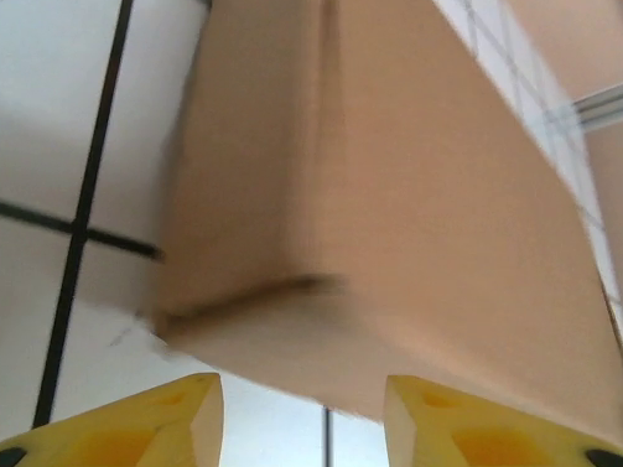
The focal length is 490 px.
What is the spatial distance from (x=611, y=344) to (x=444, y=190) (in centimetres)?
18.7

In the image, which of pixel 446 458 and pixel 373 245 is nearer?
pixel 446 458

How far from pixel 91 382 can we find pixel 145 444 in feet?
0.18

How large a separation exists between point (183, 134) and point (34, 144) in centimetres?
4.7

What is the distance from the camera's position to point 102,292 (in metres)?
0.12

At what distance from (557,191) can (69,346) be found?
272 mm

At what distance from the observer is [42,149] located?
0.394ft

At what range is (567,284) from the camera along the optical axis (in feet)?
0.78

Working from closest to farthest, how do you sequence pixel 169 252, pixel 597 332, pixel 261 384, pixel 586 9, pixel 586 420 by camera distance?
pixel 169 252
pixel 261 384
pixel 586 420
pixel 597 332
pixel 586 9

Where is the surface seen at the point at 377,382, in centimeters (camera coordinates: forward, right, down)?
(13.7, 1.8, 4.1)

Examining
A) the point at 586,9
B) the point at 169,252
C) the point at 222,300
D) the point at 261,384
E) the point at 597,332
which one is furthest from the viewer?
the point at 586,9

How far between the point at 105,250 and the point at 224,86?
5.9cm

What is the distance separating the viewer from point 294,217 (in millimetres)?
99

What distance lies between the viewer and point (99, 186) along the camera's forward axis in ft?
0.42

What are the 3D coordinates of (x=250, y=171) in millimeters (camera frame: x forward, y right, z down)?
(117, -15, -15)

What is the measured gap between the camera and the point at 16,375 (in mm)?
105

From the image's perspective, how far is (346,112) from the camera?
11.9 centimetres

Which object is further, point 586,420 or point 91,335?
point 586,420

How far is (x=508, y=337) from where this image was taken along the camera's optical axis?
15.8 cm

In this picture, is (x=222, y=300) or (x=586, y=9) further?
(x=586, y=9)

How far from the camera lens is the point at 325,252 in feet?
0.32

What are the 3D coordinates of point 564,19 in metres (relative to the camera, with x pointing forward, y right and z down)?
(0.625, 0.324, -0.275)

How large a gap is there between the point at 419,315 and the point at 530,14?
2.064ft
